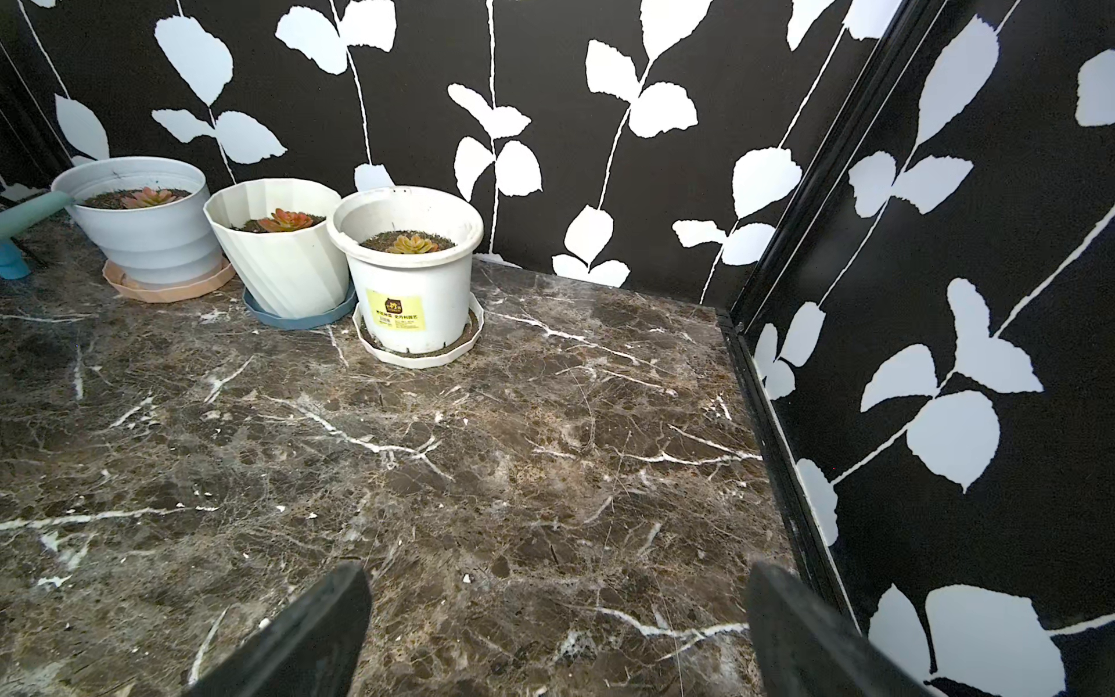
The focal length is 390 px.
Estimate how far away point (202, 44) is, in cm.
54.6
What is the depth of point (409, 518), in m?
0.360
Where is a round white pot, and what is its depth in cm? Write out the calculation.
Location: (292, 267)
Edge pixels: (269, 179), (284, 318)
Size in the image = √((284 - 269)² + (318 - 179)²) = 140 px
Actual size ≈ 16.9 cm
Distance from the camera = focal length × actual size / size in the image = 390 × 16.9 / 140 = 47.1 cm
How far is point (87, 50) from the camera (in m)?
0.564
